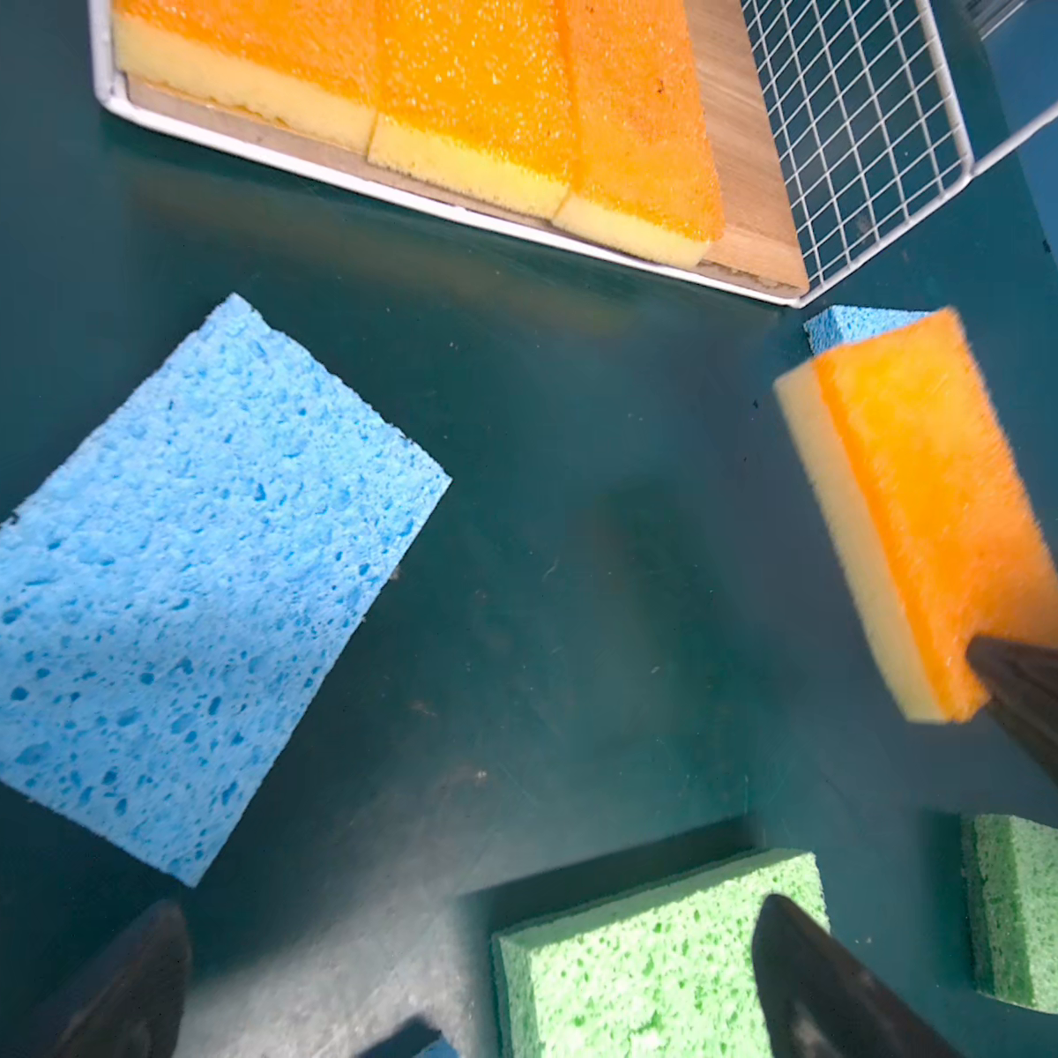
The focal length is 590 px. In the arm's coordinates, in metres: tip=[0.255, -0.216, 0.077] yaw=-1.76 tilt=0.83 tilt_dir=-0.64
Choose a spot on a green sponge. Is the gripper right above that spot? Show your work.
Green sponge: pixel (642, 962)
Where the gripper would land: (346, 868)
Error right in the picture: about 0.079 m
Error up in the picture: about -0.026 m
Picture right, in the arm's axes = (cos(yaw), sin(yaw)) = (cos(-1.76), sin(-1.76)) = (-0.188, -0.982)
Picture up, in the arm's axes = (-sin(yaw), cos(yaw)) = (0.982, -0.188)
Move = error right * picture right + error up * picture up = 0.079 * (-0.188, -0.982) + (-0.026) * (0.982, -0.188) = (-0.040, -0.073) m
Goal = tip + move = (0.255, -0.216) + (-0.040, -0.073) = (0.215, -0.289) m
Distance to move = sqrt((-0.040)^2 + (-0.073)^2) = 0.083 m
Lined up (within 0.02 m)? 0.083 >= 0.02, so no
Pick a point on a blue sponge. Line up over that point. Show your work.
Blue sponge: pixel (157, 587)
Where the gripper would land: (346, 868)
Error right in the picture: about -0.051 m
Error up in the picture: about 0.061 m
Picture right, in the arm's axes = (cos(yaw), sin(yaw)) = (cos(-1.76), sin(-1.76)) = (-0.188, -0.982)
Picture up, in the arm's axes = (-sin(yaw), cos(yaw)) = (0.982, -0.188)
Move = error right * picture right + error up * picture up = -0.051 * (-0.188, -0.982) + 0.061 * (0.982, -0.188) = (0.069, 0.039) m
Goal = tip + move = (0.255, -0.216) + (0.069, 0.039) = (0.324, -0.177) m
Distance to move = sqrt(0.069^2 + 0.039^2) = 0.079 m
Lined up before the move (within 0.02 m)? 0.079 >= 0.02, so no
